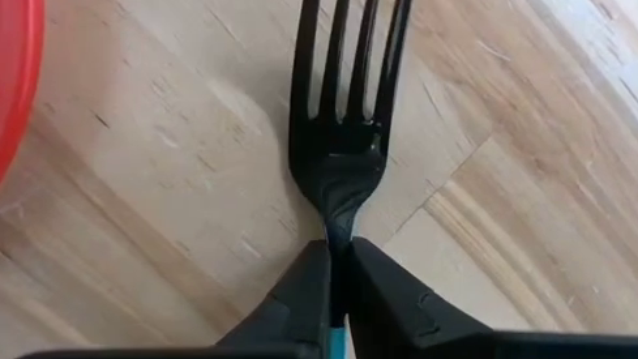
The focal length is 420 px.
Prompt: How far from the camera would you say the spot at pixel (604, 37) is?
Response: Roughly 4.5 in

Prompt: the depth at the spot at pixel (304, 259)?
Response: Roughly 3.5 in

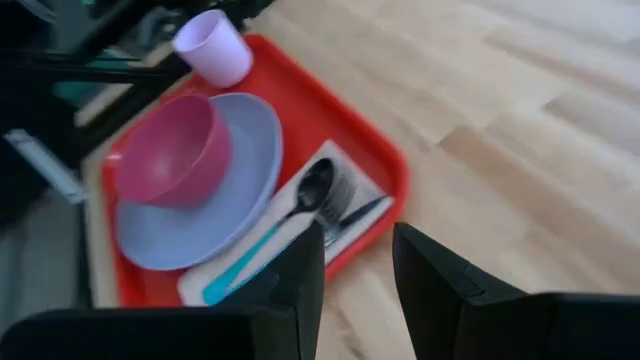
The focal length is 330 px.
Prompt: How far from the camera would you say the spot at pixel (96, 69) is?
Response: Roughly 22.0 in

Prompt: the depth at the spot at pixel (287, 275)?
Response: Roughly 2.7 in

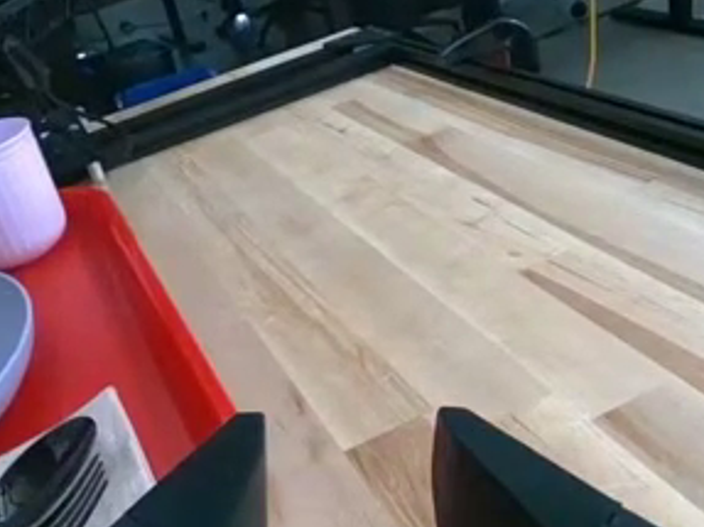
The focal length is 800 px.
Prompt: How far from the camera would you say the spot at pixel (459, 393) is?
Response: Roughly 14.1 in

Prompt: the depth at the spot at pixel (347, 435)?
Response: Roughly 13.6 in

